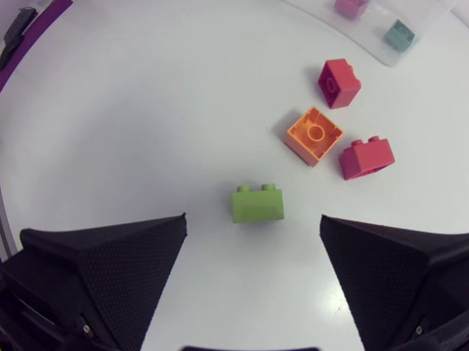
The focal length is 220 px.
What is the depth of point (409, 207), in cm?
16.1
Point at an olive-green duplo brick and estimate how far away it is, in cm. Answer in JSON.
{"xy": [257, 204], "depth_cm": 13.5}
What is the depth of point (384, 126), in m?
0.18
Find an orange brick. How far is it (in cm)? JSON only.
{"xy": [314, 135], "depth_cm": 16.5}
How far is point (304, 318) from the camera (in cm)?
14.1
